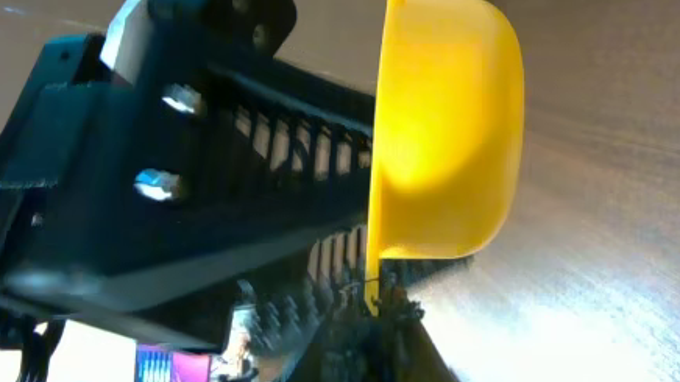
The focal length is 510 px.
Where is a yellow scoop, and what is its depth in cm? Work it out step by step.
Pixel: (449, 95)
Endpoints: (372, 147), (520, 158)
Apparent span = √((520 − 372)² + (158 − 147)²) = 148 px
Real span ≈ 2.9 cm
Distance = focal length × real span / apparent span = 510 × 2.9 / 148 = 10.0 cm
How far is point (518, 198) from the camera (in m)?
0.55
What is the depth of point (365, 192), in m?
0.11
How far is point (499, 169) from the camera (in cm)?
9.8
